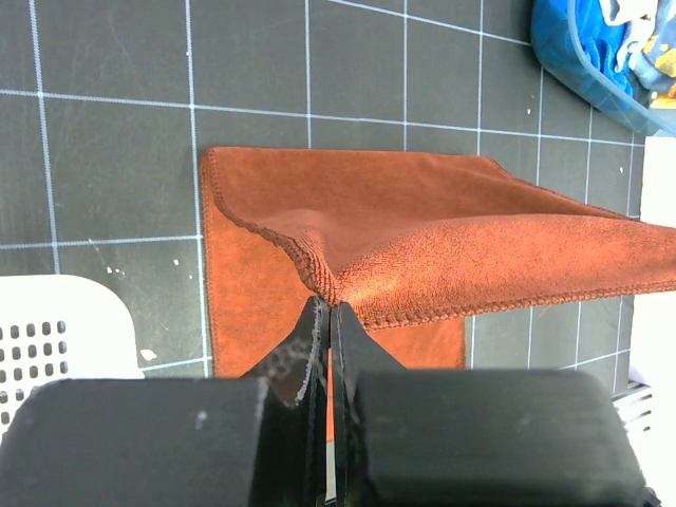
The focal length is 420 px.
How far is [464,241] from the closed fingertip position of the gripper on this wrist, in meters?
0.09

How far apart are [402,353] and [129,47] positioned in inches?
15.08

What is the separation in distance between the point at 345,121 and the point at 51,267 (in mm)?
280

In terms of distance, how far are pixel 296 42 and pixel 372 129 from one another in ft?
0.35

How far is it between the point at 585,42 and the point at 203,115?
0.42 m

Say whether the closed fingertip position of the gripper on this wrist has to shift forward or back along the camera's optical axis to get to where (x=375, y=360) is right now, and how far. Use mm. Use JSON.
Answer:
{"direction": "back", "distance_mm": 62}

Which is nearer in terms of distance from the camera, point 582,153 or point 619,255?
point 619,255

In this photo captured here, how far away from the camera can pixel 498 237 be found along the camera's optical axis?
8.26 inches

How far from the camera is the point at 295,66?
0.38 metres

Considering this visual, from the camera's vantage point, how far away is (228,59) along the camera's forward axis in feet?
1.15

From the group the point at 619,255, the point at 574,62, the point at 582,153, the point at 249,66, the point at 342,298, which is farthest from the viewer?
the point at 582,153

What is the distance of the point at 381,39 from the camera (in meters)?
0.41

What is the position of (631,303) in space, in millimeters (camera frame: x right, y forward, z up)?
(473, 664, -77)

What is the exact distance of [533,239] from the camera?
219 millimetres

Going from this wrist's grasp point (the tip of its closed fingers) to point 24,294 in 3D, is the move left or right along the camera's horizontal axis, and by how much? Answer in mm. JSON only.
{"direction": "left", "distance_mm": 166}

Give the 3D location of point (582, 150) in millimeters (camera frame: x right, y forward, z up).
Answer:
(337, 568, 146)

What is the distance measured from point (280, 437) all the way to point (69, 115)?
0.35 meters

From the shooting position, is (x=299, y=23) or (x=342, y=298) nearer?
(x=342, y=298)

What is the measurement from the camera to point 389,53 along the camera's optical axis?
0.42 m

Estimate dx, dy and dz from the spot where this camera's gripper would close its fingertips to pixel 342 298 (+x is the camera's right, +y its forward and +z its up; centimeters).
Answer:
(0.5, 0.3, 0.3)

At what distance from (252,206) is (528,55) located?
0.40 m

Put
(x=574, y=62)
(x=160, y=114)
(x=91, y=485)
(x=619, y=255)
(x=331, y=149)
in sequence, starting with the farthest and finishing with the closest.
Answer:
1. (x=574, y=62)
2. (x=331, y=149)
3. (x=160, y=114)
4. (x=619, y=255)
5. (x=91, y=485)

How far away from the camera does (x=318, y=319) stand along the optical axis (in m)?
0.12

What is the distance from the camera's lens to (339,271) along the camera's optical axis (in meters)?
0.16

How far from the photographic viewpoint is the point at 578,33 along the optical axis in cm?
45.9

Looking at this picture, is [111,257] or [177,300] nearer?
[111,257]

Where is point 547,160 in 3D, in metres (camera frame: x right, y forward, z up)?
(0.273, 0.538, 0.125)
